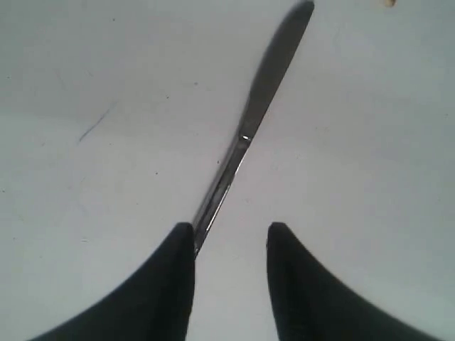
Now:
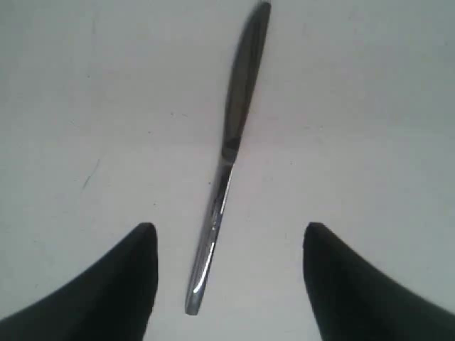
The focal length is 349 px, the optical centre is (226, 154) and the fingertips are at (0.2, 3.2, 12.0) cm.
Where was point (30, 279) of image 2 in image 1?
out of view
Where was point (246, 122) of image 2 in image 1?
[266, 111]
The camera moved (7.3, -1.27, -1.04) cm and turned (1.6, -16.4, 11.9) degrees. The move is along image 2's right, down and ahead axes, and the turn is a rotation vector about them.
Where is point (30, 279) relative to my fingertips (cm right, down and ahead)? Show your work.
Same point in image 1: out of view, so can't triangulate
Estimated depth ~ 24.4 cm
Right of the camera ~ -13.5 cm
Down from the camera ~ 8.6 cm
Offset = (right, down, depth) - fingertips = (-13.5, 8.6, 24.4) - (0.2, 3.2, 12.0) = (-13.7, 5.4, 12.4) cm
Between the fingers? no
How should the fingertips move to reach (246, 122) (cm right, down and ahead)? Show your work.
Same point in image 1: (266, 111)
Lens distortion: small
Without the rotation = (266, 111) rotated by (-1.6, 16.4, -11.9) degrees = (363, 99)
Shift in x = 363 - 246 = 117 px
Pixels from centre = 363 - 226 = 137 px
Depth = (focal length * move right - pixels from centre * move ahead) / shift = (349 * 7.3 - 137 * (-1.04)) / 117 = (2547.7 - (-142.48)) / 117 = 2690.18 / 117 = 23.0 cm
Right of the camera = (x - centre x) * depth / focal length = (246 - 226) * 23.0 / 349 = 1.3 cm
Down from the camera = (y - centre y) * depth / focal length = (122 - 154) * 23.0 / 349 = -2.1 cm
Offset = (right, down, depth) - fingertips = (1.3, -2.1, 23.0) - (0.2, 3.2, 12.0) = (1.1, -5.3, 11.0) cm
Between the fingers? no
